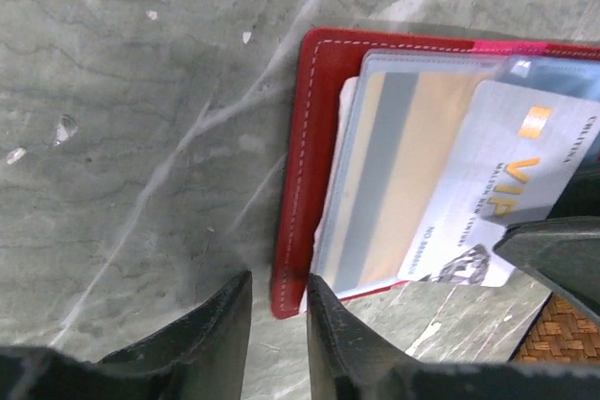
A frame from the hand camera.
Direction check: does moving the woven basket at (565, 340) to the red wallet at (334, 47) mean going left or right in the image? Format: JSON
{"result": "left"}
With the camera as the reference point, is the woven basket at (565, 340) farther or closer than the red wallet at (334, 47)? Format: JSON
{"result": "farther"}
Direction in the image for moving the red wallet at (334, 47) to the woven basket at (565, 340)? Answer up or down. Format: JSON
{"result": "down"}
